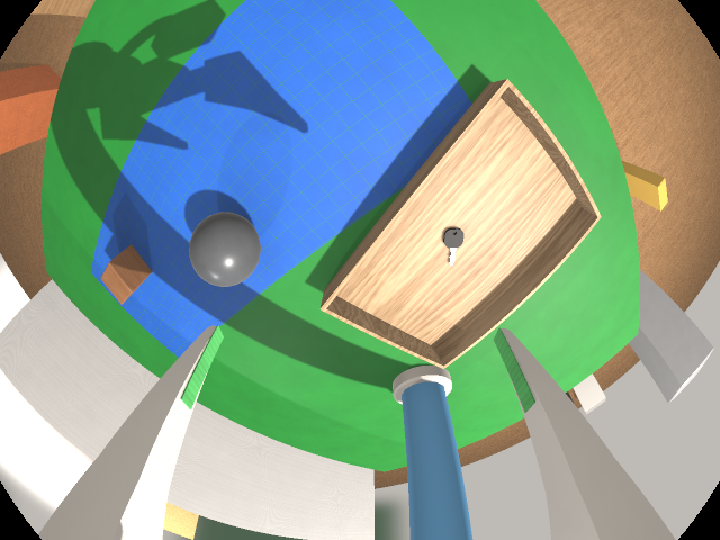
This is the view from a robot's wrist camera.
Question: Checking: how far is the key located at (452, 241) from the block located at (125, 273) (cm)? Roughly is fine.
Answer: Somewhere around 37 centimetres.

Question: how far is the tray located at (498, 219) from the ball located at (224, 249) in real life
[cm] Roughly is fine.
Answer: Somewhere around 24 centimetres.

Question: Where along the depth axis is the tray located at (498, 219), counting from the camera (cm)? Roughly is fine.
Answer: I'd estimate 22 centimetres.

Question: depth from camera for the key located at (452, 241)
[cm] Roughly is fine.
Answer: Approximately 23 centimetres.

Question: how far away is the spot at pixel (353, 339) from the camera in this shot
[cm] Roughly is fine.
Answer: The spot at pixel (353, 339) sits about 31 centimetres away.

